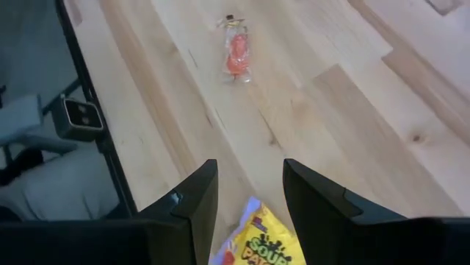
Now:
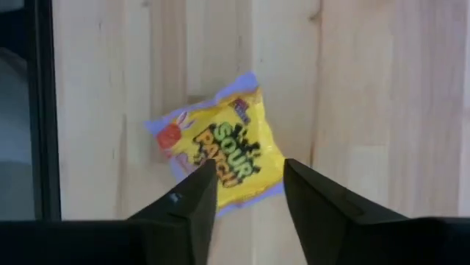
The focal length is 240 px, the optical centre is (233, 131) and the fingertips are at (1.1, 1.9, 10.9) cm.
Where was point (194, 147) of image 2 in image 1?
[244, 261]
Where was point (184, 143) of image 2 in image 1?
[238, 261]
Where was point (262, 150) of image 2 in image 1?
[284, 244]
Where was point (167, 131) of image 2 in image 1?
[226, 258]
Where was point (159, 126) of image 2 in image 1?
[220, 258]
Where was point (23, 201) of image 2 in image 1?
out of view
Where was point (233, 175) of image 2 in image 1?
out of view
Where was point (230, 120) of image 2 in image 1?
[255, 234]
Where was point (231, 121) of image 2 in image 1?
[257, 234]
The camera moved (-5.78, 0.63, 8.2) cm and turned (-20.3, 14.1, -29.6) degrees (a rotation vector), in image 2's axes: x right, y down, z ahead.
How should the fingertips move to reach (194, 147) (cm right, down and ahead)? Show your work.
In image 1: (244, 261)
Lens distortion: small
Without the rotation = (244, 261) rotated by (20.3, -14.1, 29.6) degrees = (147, 147)
Shift in x = 147 - 194 = -47 px
Pixels from centre = 147 - 233 = -86 px
Depth = (focal length * move right - pixels from centre * move ahead) / shift = (240 * (-5.78) - (-86) * 8.2) / (-47) = (-1387.2 - (-705.2)) / (-47) = -682 / (-47) = 14.5 cm
Right of the camera = (x - centre x) * depth / focal length = (194 - 233) * 14.5 / 240 = -2.4 cm
Down from the camera = (y - centre y) * depth / focal length = (147 - 131) * 14.5 / 240 = 1.0 cm
Offset = (right, down, depth) - fingertips = (-2.4, 1.0, 14.5) - (1.1, 1.9, 10.9) = (-3.5, -0.9, 3.6) cm
Is that point where the fingertips would close? no
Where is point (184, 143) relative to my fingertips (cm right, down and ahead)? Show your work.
In image 1: (238, 261)
Lens distortion: small
Without the rotation = (238, 261) rotated by (20.3, -14.1, 29.6) degrees = (142, 144)
Shift in x = 142 - 184 = -42 px
Pixels from centre = 142 - 233 = -91 px
Depth = (focal length * move right - pixels from centre * move ahead) / shift = (240 * (-5.78) - (-91) * 8.2) / (-42) = (-1387.2 - (-746.2)) / (-42) = -641 / (-42) = 15.3 cm
Right of the camera = (x - centre x) * depth / focal length = (184 - 233) * 15.3 / 240 = -3.1 cm
Down from the camera = (y - centre y) * depth / focal length = (143 - 131) * 15.3 / 240 = 0.8 cm
Offset = (right, down, depth) - fingertips = (-3.1, 0.8, 15.3) - (1.1, 1.9, 10.9) = (-4.2, -1.1, 4.4) cm
Is that point where the fingertips would close? no
